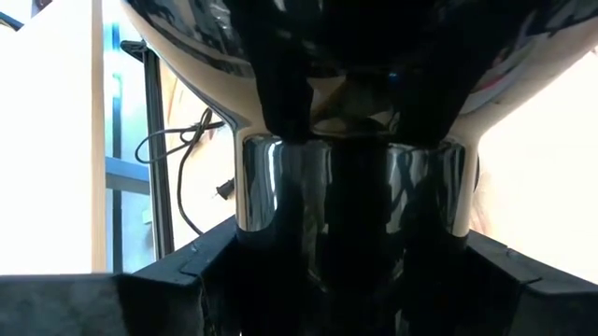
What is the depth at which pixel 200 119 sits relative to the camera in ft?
1.719

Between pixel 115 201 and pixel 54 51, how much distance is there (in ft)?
3.475

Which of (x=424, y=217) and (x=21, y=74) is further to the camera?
(x=21, y=74)

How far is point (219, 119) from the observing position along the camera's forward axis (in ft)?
1.641

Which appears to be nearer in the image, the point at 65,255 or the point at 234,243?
the point at 234,243

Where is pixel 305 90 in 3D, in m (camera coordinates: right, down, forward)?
(0.001, -0.017, 0.062)

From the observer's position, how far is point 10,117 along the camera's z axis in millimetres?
681

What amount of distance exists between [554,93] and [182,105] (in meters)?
0.546

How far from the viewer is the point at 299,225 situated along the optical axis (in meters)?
0.071

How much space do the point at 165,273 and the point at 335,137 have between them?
0.046 metres

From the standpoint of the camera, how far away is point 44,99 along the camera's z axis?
64.0 centimetres

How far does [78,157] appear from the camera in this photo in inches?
21.28

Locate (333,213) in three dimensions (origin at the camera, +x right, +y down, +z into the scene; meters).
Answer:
(0.007, 0.010, 0.069)

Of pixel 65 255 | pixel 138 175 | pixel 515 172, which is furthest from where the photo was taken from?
pixel 138 175

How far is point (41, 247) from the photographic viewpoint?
515 millimetres

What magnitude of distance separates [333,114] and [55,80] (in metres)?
0.807

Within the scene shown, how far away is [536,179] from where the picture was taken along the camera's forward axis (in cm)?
31.1

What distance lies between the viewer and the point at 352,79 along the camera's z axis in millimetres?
59

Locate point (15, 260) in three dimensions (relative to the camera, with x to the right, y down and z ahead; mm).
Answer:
(-509, 159, 533)

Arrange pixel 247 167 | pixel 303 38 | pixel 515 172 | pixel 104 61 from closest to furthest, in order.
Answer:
pixel 303 38 → pixel 247 167 → pixel 515 172 → pixel 104 61

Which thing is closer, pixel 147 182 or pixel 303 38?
pixel 303 38

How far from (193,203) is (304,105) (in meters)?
0.460

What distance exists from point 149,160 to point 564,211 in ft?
1.928
